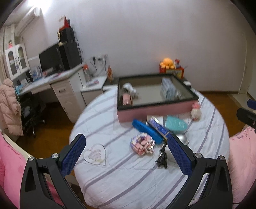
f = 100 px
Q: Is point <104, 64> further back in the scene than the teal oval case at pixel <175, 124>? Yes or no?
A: yes
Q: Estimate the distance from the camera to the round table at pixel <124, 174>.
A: approx. 7.0 in
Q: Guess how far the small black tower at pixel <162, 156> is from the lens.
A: approx. 7.5 in
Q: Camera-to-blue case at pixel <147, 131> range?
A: approx. 9.8 in
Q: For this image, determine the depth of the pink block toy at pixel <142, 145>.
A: approx. 8.4 in
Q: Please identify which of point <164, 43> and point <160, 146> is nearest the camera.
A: point <160, 146>
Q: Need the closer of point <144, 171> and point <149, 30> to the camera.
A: point <144, 171>
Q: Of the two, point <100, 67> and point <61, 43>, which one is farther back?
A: point <100, 67>
